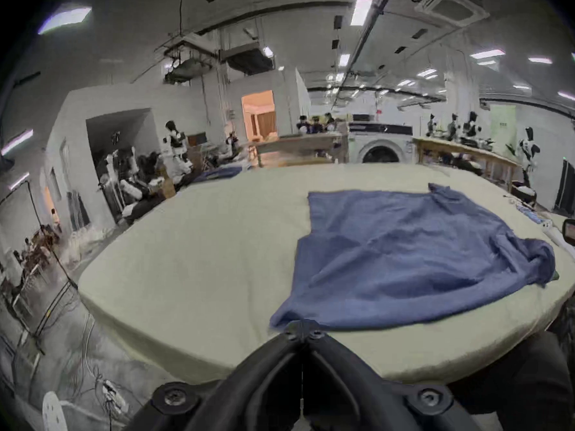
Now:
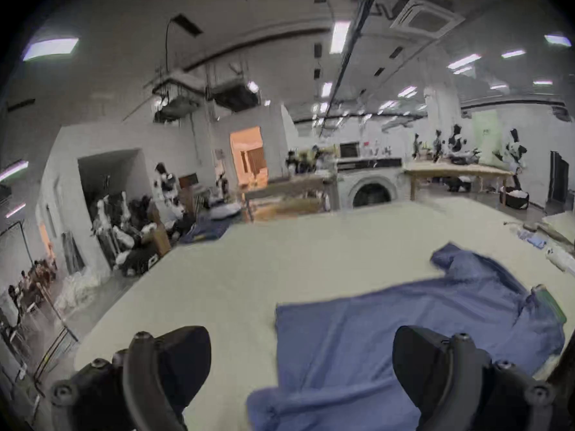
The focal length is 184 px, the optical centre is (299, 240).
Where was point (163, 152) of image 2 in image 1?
[172, 112]
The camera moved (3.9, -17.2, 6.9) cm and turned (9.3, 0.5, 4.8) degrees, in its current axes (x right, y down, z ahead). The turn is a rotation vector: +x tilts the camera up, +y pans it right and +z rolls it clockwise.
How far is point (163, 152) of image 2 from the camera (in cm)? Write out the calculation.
In image 1: (172, 112)
Lens distortion: too large to triangulate
Estimated depth ≈ 383.4 cm
